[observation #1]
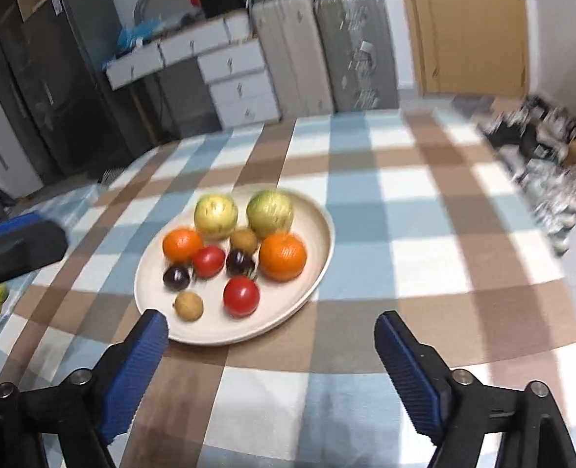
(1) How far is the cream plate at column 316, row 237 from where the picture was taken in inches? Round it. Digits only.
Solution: 12
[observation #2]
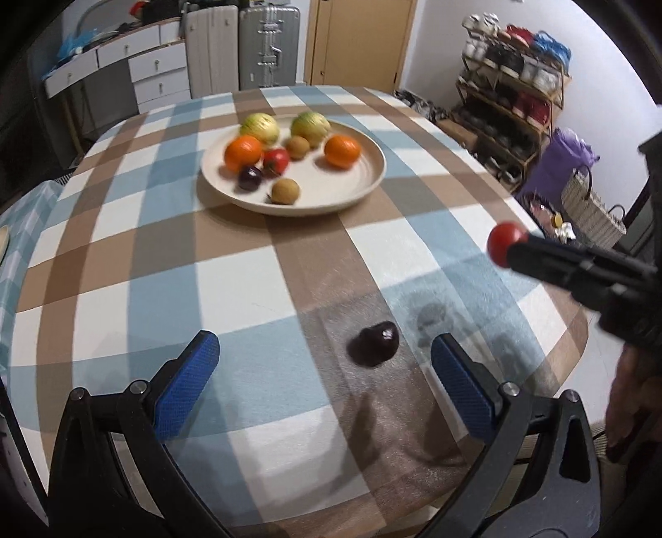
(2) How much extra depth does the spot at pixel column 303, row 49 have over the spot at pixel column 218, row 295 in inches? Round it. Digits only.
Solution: 58
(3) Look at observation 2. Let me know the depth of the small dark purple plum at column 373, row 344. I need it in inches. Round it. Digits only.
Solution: 7
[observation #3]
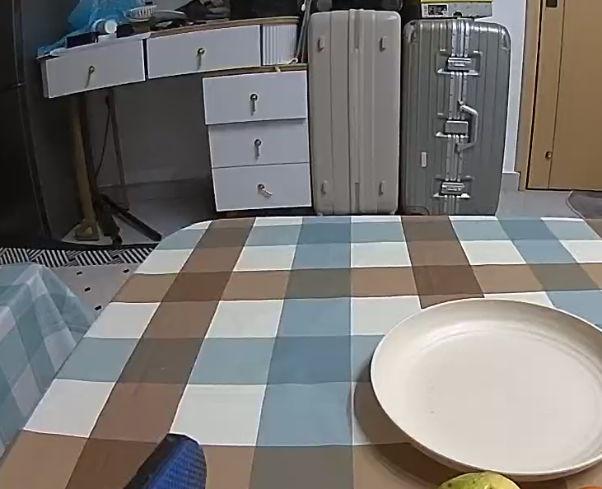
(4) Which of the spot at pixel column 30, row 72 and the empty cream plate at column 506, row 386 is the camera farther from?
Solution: spot at pixel column 30, row 72
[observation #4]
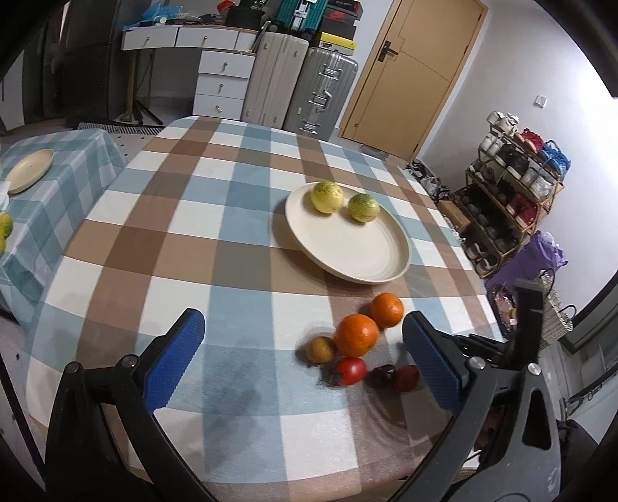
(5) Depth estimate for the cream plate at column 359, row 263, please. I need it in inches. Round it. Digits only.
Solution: 14
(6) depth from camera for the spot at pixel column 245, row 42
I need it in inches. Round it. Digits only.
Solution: 46
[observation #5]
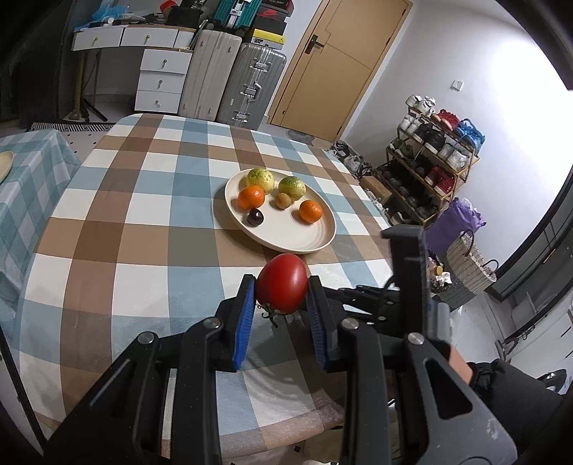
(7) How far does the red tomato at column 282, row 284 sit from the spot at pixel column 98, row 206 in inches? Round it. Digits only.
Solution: 13
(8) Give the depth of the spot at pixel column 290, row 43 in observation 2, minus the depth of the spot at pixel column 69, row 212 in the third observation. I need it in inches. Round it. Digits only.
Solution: -46
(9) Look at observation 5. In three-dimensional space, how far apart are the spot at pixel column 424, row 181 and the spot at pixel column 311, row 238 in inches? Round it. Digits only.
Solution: 63
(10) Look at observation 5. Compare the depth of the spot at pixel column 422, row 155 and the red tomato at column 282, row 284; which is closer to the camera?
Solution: red tomato at column 282, row 284
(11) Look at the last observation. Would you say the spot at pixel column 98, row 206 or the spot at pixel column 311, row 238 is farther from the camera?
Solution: spot at pixel column 311, row 238
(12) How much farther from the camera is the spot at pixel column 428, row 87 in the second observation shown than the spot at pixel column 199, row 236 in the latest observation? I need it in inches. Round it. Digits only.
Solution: 68
